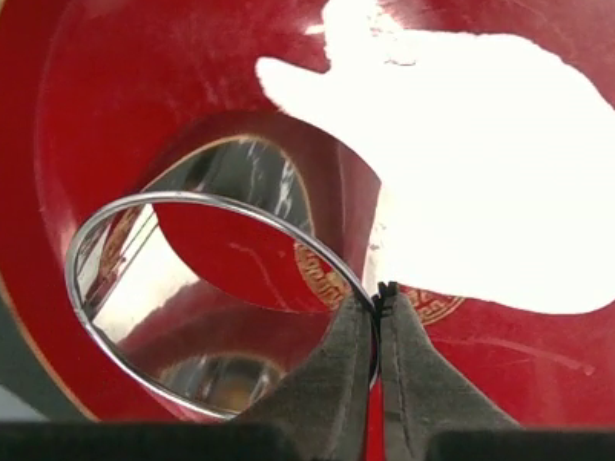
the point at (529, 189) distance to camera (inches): 9
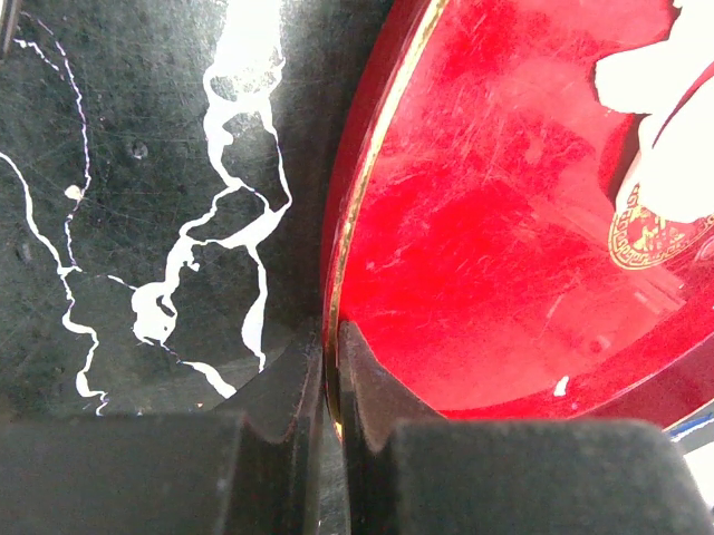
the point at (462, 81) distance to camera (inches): 4
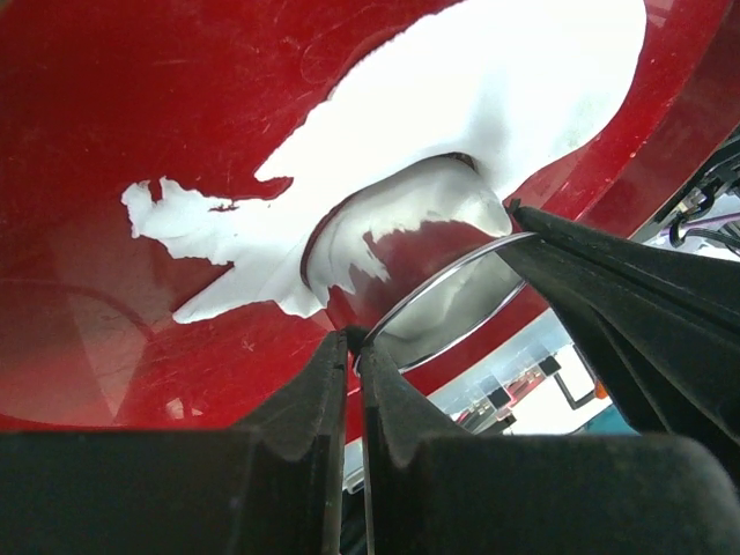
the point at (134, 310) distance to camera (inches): 5
